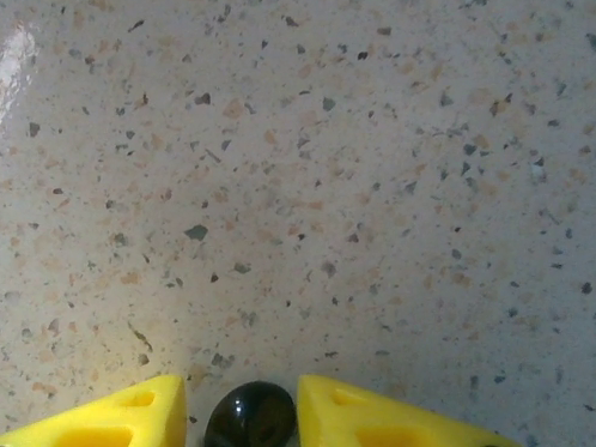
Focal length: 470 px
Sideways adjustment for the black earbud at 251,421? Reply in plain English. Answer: Maybe 0.2 centimetres right.
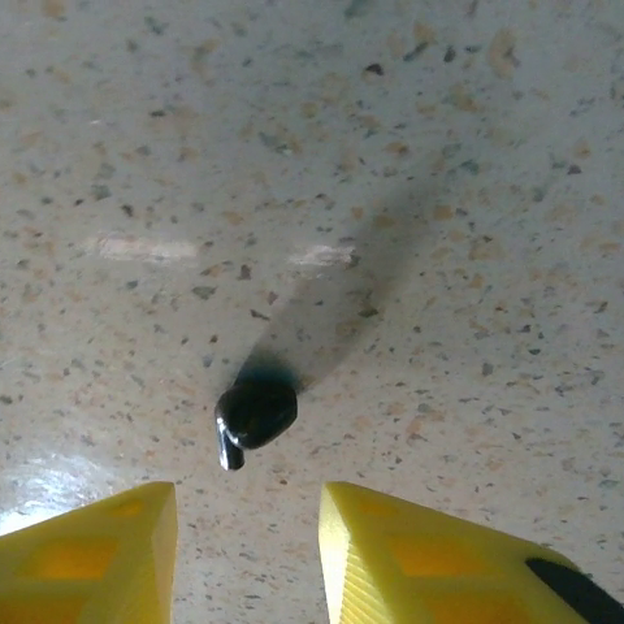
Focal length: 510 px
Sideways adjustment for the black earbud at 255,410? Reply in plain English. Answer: Maybe 0.2 centimetres right.
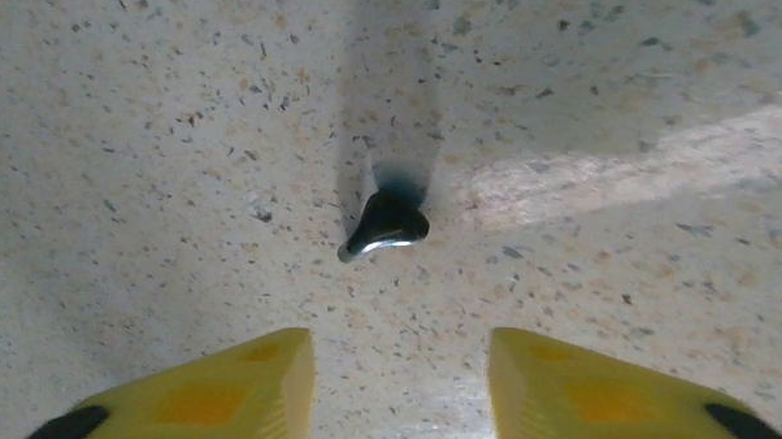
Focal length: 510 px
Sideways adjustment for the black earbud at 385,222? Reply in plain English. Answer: Maybe 0.3 centimetres left.
